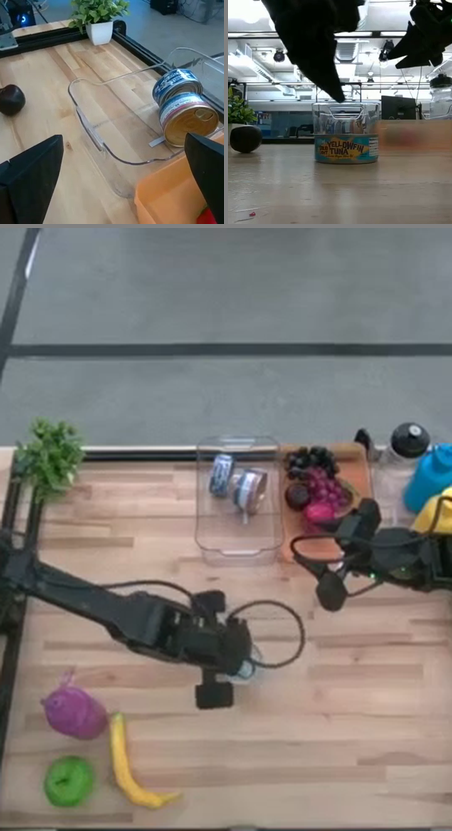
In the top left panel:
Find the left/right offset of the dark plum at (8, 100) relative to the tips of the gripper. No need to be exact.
Left by 195 millimetres

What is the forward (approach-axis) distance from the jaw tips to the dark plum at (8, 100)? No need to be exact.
About 251 millimetres

